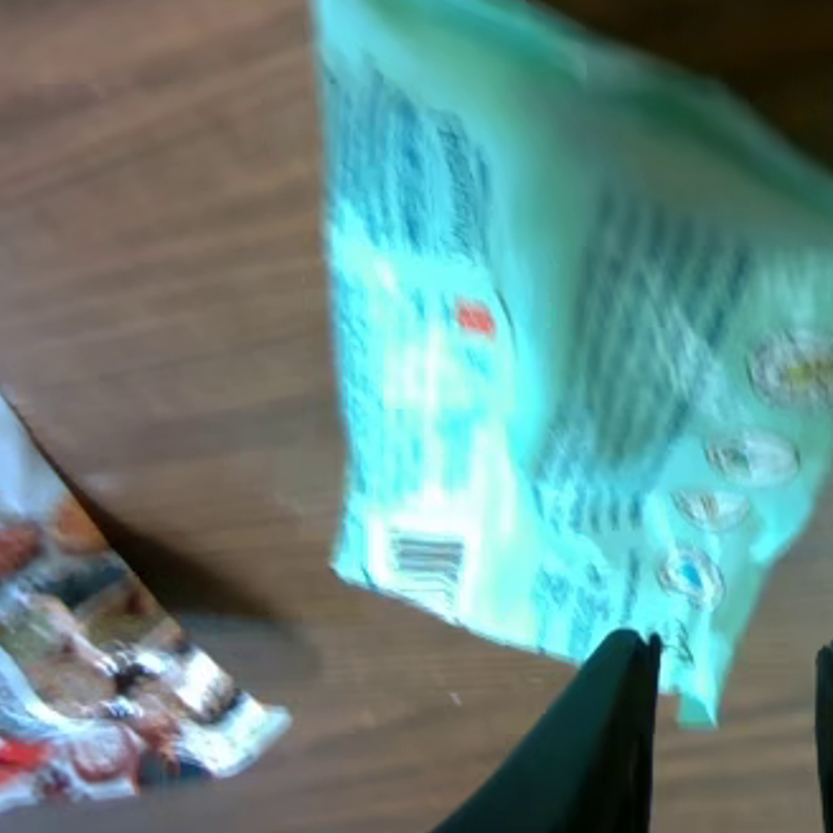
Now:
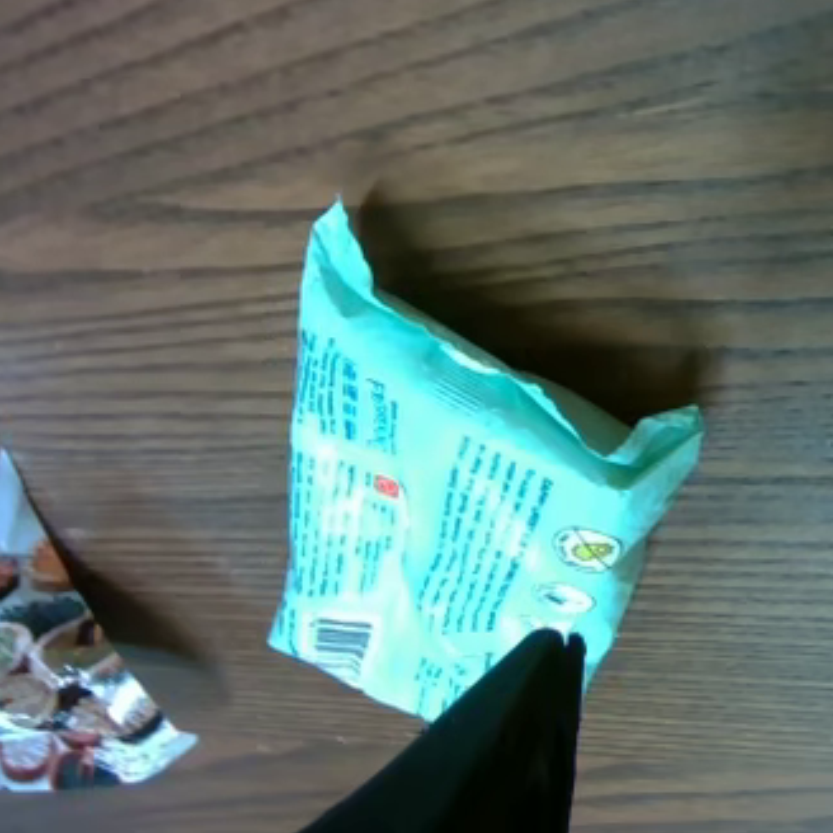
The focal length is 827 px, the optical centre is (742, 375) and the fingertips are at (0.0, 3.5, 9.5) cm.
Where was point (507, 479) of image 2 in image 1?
[676, 263]
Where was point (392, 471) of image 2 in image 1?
[483, 288]
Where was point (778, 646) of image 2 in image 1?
out of view
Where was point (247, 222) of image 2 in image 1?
out of view
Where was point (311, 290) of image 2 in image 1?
out of view
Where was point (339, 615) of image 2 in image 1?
[421, 527]
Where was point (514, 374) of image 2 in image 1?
[681, 79]
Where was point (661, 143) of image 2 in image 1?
out of view
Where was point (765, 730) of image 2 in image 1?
out of view
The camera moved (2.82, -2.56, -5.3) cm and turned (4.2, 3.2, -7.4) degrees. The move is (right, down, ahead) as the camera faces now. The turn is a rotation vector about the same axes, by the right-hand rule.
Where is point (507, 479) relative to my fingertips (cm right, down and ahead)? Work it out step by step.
In image 1: (676, 263)
Lens distortion: small
Without the rotation = (676, 263) rotated by (-4.2, -3.2, 7.4) degrees = (641, 313)
Shift in y = 313 - 479 = -166 px
Pixels from centre = 313 - 375 = -62 px
Depth = (focal length * move down - pixels from centre * move ahead) / shift = (827 * (-2.56) - (-62) * (-5.3)) / (-166) = (-2117.12 - 328.6) / (-166) = -2445.72 / (-166) = 14.7 cm
Right of the camera = (x - centre x) * depth / focal length = (507 - 742) * 14.7 / 827 = -4.2 cm
Down from the camera = (y - centre y) * depth / focal length = (479 - 375) * 14.7 / 827 = 1.8 cm
From the fingertips = (right, down, depth) - fingertips = (-4.2, 1.8, 14.7) - (0.0, 3.5, 9.5) = (-4.2, -1.7, 5.2) cm
Between the fingers? no
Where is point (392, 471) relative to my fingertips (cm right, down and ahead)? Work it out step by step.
In image 1: (483, 288)
Lens distortion: small
Without the rotation = (483, 288) rotated by (-4.2, -3.2, 7.4) degrees = (443, 312)
Shift in y = 312 - 471 = -159 px
Pixels from centre = 312 - 375 = -63 px
Depth = (focal length * move down - pixels from centre * move ahead) / shift = (827 * (-2.56) - (-63) * (-5.3)) / (-159) = (-2117.12 - 333.9) / (-159) = -2451.02 / (-159) = 15.4 cm
Right of the camera = (x - centre x) * depth / focal length = (392 - 742) * 15.4 / 827 = -6.5 cm
Down from the camera = (y - centre y) * depth / focal length = (471 - 375) * 15.4 / 827 = 1.8 cm
From the fingertips = (right, down, depth) - fingertips = (-6.5, 1.8, 15.4) - (0.0, 3.5, 9.5) = (-6.5, -1.7, 5.9) cm
Between the fingers? no
